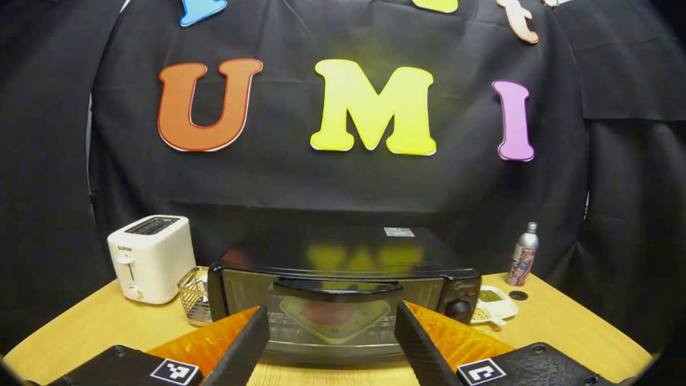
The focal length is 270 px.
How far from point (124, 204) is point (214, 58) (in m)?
0.542

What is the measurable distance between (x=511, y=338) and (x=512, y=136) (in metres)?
0.611

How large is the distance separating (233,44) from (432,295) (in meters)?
0.799

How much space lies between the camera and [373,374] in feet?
0.955

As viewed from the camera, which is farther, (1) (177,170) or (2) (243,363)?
(1) (177,170)

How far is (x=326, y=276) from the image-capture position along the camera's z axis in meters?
0.263

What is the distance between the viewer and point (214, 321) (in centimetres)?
26.6

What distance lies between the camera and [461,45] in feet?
2.179

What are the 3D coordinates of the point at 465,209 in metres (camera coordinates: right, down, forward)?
(0.336, 0.050, 0.674)

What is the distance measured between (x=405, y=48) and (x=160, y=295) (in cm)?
92.2

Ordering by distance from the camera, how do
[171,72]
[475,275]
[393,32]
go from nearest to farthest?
[475,275] < [171,72] < [393,32]

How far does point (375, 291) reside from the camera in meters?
0.245

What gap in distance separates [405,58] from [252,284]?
73.9 cm

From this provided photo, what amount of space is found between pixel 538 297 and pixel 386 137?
23.31 inches

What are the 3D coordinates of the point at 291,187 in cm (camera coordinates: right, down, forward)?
(-12.3, -1.5, 62.4)

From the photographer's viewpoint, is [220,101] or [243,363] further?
[220,101]

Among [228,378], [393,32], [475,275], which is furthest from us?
[393,32]

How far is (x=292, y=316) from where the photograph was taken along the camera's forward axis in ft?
0.896

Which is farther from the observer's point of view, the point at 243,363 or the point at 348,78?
the point at 348,78

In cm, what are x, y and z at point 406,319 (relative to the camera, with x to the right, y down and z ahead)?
(3.4, 7.6, 12.4)

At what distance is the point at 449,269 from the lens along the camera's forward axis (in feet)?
0.919

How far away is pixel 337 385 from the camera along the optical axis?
0.267 meters

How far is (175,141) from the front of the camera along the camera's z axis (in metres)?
0.580
